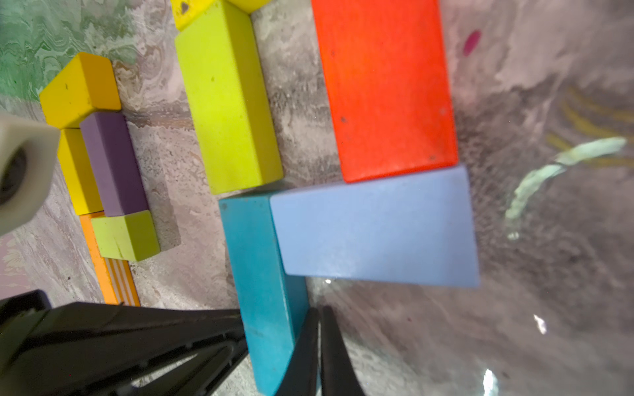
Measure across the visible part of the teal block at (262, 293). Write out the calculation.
True size ≈ 3.2 cm
Edge pixels: (238, 299), (306, 284)
Size in the image = √((306 - 238)² + (299 - 284)²) = 70 px
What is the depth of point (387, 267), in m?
0.064
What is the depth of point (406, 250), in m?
0.060
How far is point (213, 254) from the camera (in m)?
0.129
